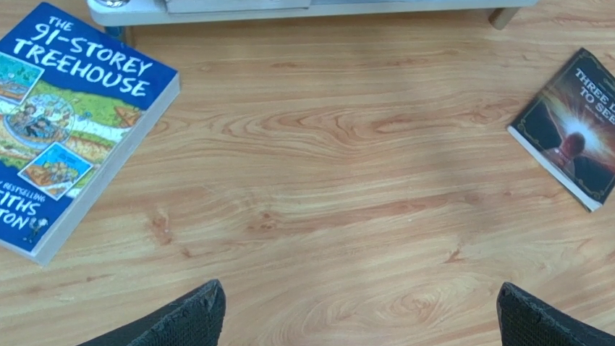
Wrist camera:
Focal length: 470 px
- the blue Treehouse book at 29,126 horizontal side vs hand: left
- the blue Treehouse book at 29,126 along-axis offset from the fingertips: 219 mm
